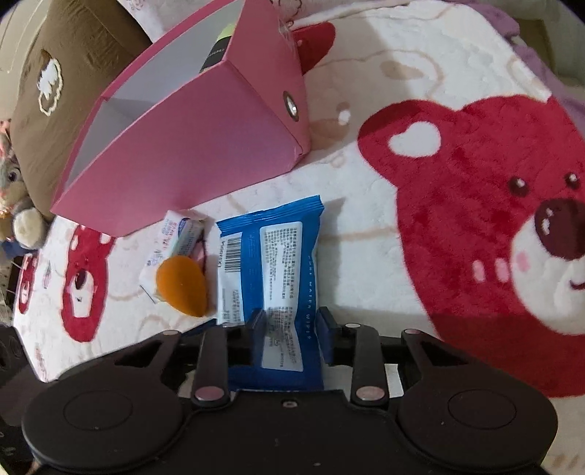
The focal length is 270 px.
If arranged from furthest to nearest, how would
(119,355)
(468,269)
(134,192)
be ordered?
(134,192)
(468,269)
(119,355)

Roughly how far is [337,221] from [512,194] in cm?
11.6

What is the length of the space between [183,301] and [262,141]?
5.23 inches

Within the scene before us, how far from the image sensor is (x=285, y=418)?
0.051m

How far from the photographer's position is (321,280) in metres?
0.159

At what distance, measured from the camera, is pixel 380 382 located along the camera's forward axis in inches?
2.40

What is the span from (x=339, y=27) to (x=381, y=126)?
7.36 inches

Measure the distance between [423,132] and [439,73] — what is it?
71 millimetres

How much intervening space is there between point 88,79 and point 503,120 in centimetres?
56.0

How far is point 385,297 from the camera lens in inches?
5.73

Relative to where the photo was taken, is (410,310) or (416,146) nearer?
(410,310)

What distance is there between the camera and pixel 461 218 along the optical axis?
0.134 metres

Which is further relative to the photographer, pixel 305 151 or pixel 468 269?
pixel 305 151

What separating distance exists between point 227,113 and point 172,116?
35 mm

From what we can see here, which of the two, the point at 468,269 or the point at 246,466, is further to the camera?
the point at 468,269

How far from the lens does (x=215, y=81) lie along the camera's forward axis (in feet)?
0.399

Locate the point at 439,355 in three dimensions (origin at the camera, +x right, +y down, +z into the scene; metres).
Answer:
(0.049, 0.033, 0.074)

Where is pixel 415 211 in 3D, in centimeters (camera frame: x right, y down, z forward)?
(7.6, -2.5, 14.9)

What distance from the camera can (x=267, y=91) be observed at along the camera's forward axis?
0.481ft

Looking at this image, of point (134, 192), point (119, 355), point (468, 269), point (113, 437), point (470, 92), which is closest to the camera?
point (113, 437)

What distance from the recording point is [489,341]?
109mm

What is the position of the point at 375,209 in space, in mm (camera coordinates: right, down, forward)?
(54, -27, 164)

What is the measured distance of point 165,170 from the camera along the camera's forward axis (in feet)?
0.637
